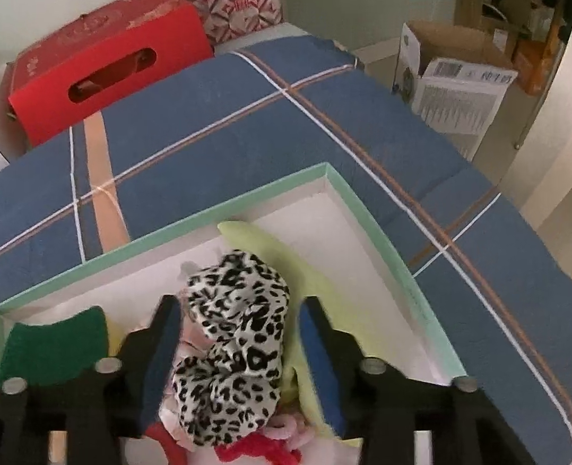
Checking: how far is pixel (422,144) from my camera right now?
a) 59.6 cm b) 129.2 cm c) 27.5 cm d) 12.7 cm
c
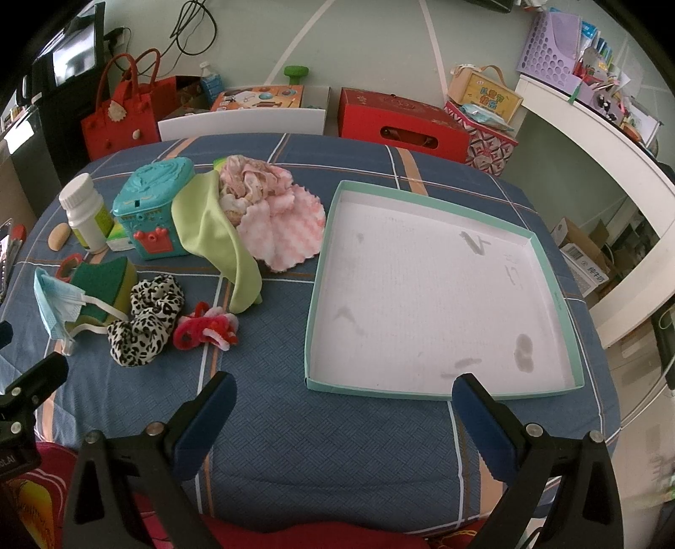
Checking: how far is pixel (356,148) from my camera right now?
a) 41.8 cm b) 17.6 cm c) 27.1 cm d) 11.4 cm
a
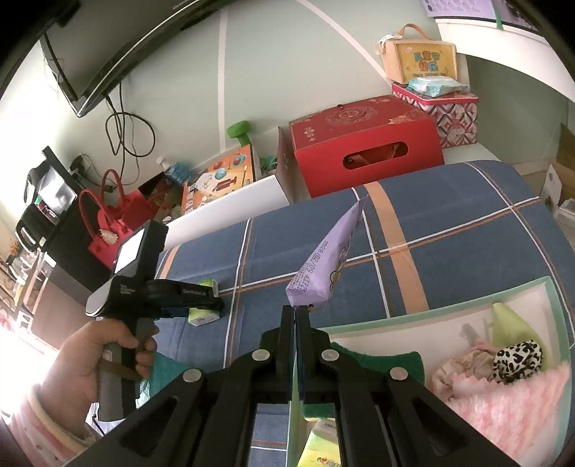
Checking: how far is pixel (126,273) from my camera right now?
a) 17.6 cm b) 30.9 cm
a
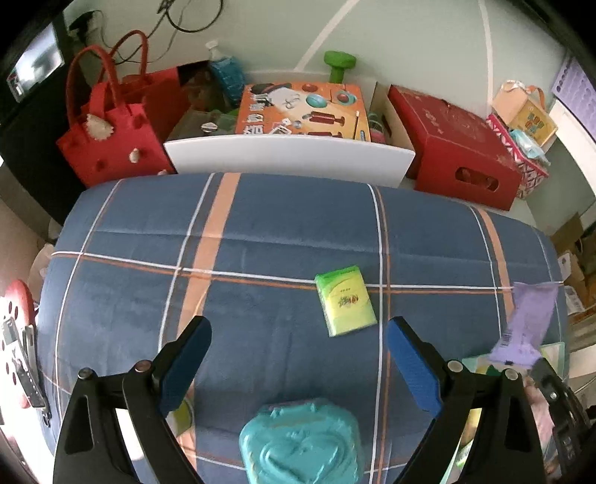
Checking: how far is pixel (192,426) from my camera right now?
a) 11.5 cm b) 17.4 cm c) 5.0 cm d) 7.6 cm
b
